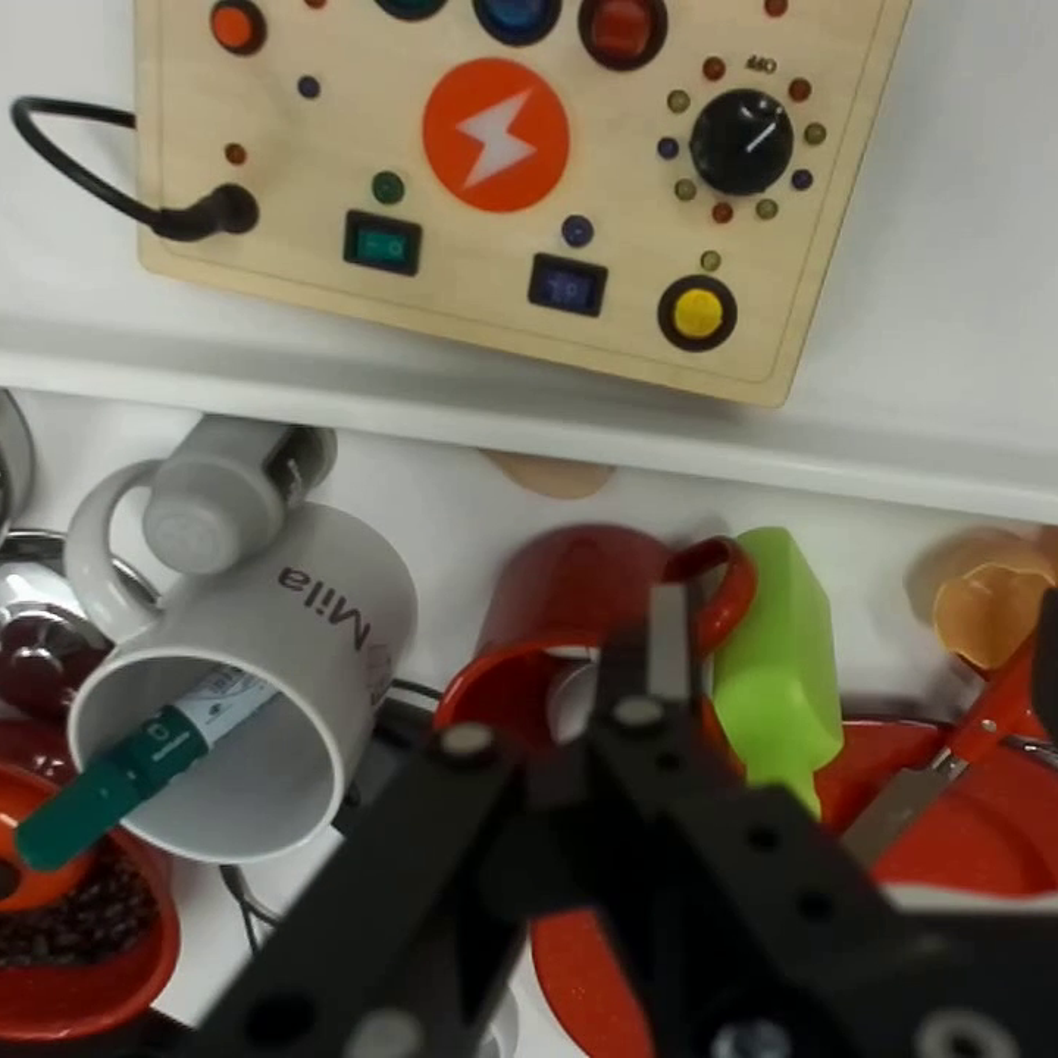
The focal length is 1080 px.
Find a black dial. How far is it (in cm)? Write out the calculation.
Pixel: (741, 143)
Edge pixels: (691, 142), (794, 142)
Size in pixels = 794 - 691 = 103 px
True size ≈ 2.7 cm
Distance = focal length × true size / size in pixels = 1080 × 2.7 / 103 = 28.3 cm
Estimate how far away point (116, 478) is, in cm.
33.7
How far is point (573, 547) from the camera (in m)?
0.365
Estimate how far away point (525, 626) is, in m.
0.328
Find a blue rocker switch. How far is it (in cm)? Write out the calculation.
Pixel: (567, 285)
Edge pixels: (531, 277), (602, 294)
Size in pixels = √((602 - 531)² + (294 - 277)²) = 73 px
True size ≈ 2.1 cm
Distance = focal length × true size / size in pixels = 1080 × 2.1 / 73 = 31.1 cm
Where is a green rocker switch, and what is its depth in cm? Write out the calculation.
Pixel: (381, 243)
Edge pixels: (346, 236), (418, 250)
Size in pixels = √((418 - 346)² + (250 - 236)²) = 73 px
True size ≈ 2.1 cm
Distance = focal length × true size / size in pixels = 1080 × 2.1 / 73 = 31.1 cm
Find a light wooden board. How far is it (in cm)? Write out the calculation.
Pixel: (619, 169)
Edge pixels: (108, 204), (848, 204)
Size in pixels = 848 - 108 = 740 px
True size ≈ 18.6 cm
Distance = focal length × true size / size in pixels = 1080 × 18.6 / 740 = 27.1 cm
